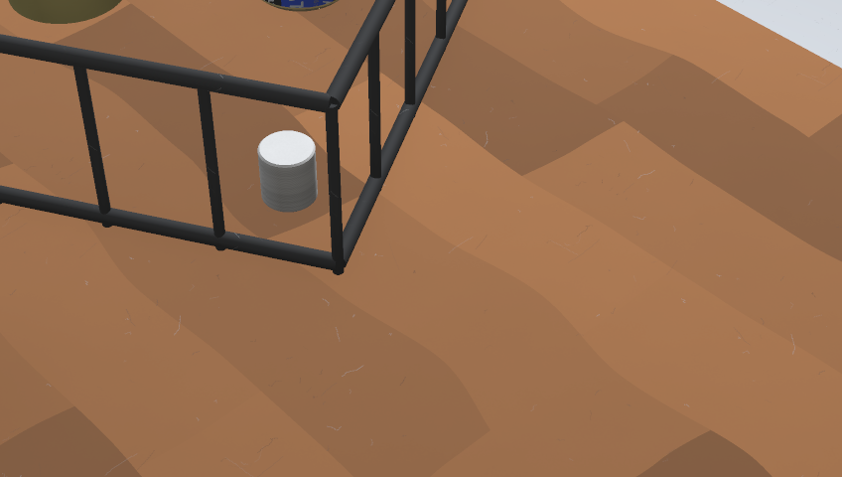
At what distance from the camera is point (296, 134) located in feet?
2.104

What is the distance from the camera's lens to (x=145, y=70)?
57.2 cm

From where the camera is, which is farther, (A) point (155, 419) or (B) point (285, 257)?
(B) point (285, 257)

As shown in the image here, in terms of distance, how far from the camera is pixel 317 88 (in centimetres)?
70.6

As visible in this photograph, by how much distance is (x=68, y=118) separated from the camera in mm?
689

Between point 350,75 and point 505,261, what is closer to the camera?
point 350,75

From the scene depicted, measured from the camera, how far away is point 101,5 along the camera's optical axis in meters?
0.743

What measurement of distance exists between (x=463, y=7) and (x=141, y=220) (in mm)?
204

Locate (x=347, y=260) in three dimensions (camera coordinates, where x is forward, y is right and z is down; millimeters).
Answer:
(616, -29, 9)

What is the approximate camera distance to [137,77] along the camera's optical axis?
57.5cm

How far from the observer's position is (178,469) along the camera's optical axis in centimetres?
54.6

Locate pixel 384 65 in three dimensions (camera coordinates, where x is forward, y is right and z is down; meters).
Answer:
(0.719, -0.017, -0.080)

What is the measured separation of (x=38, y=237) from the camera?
2.077 feet

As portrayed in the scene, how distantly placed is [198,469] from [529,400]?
12.3 cm

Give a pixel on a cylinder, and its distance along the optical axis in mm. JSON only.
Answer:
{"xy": [288, 171], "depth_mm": 628}

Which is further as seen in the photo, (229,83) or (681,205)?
(681,205)

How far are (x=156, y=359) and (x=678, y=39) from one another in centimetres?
30.3

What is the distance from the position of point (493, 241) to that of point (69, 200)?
0.176 metres
